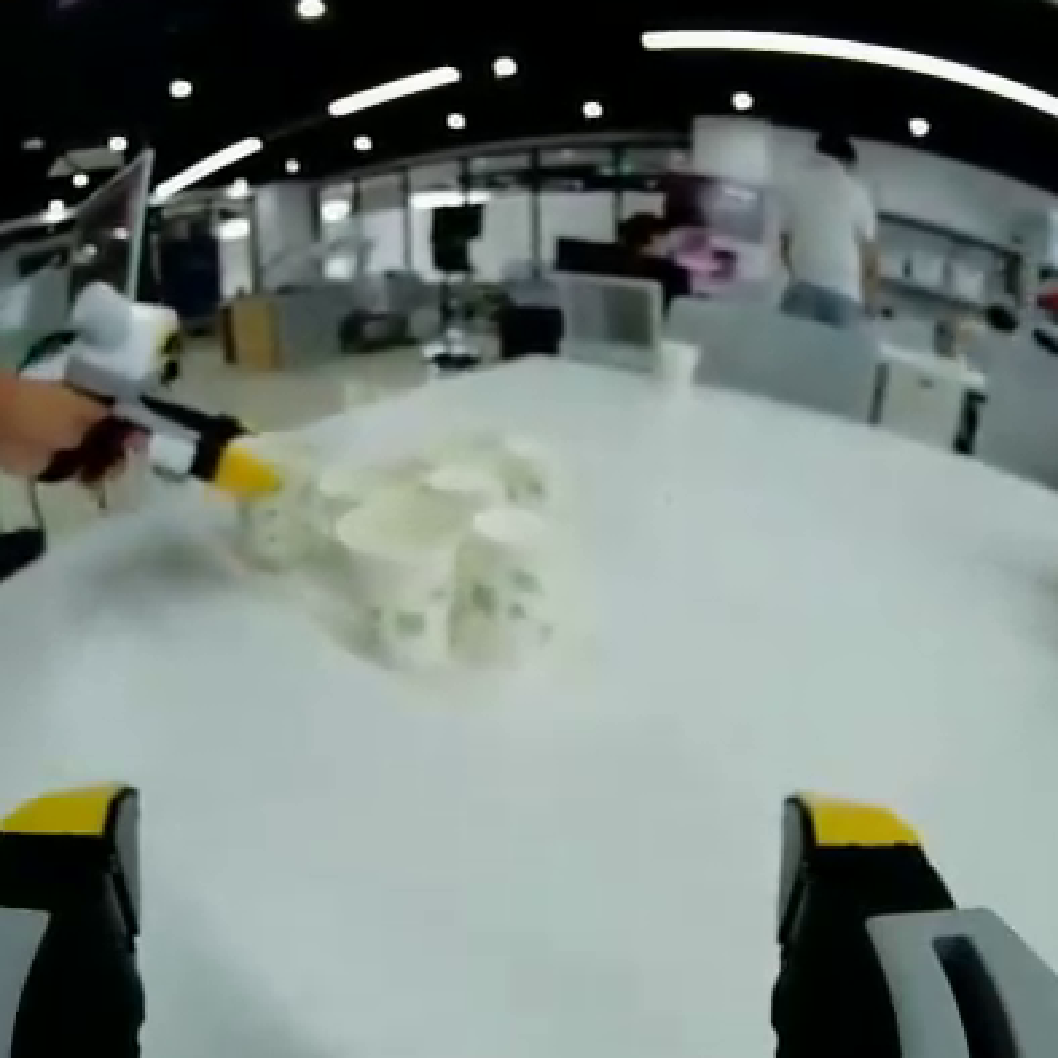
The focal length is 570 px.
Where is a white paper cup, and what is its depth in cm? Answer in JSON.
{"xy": [398, 538], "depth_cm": 31.4}
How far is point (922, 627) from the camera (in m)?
0.324
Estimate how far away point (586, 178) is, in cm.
442.1
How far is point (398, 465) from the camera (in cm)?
40.4
